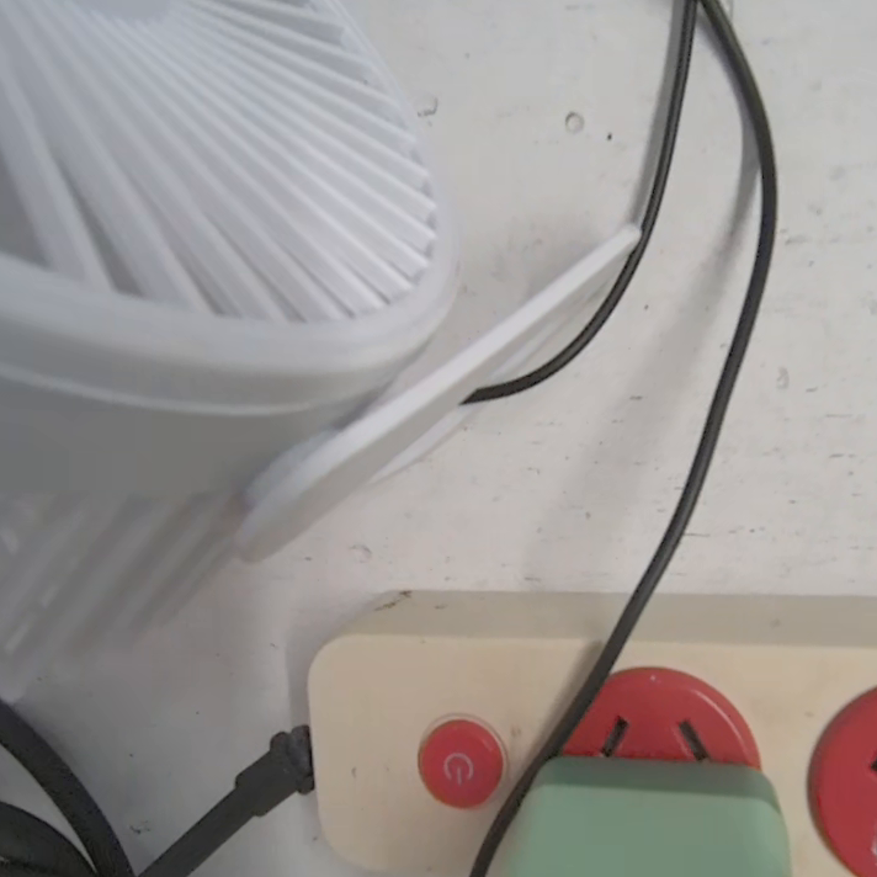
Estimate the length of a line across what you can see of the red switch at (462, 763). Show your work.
True size ≈ 1.5 cm
Endpoints: (429, 730), (492, 793)
Size in the image = √((492 − 429)² + (793 − 730)²) = 89 px
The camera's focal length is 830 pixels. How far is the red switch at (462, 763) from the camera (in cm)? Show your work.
Distance = focal length × true size / size in the image = 830 × 1.5 / 89 = 14.0 cm
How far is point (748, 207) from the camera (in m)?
0.154
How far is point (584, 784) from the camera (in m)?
0.130
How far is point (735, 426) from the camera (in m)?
0.160
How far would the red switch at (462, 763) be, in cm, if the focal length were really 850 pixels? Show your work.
Distance = focal length × true size / size in the image = 850 × 1.5 / 89 = 14.3 cm
